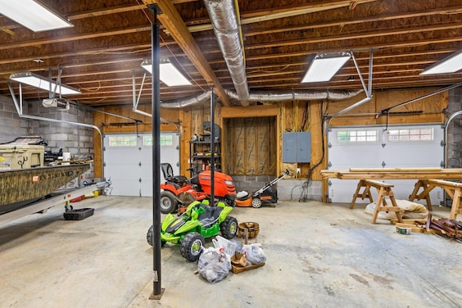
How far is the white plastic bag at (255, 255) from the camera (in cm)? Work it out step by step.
Edges: (243, 252), (264, 252)
Actual size ≈ 23.0 cm
Apparent size = 264 - 243 = 21 px
Focal length ≈ 220 px
Depth = focal length · actual size / apparent size = 220 · 23.0 / 21 = 241.0 cm
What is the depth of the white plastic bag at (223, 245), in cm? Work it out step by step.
Edges: (212, 240), (236, 250)
Actual size ≈ 29.5 cm
Apparent size = √((236 - 212)² + (250 - 240)²) = 26 px
Depth = focal length · actual size / apparent size = 220 · 29.5 / 26 = 249.6 cm
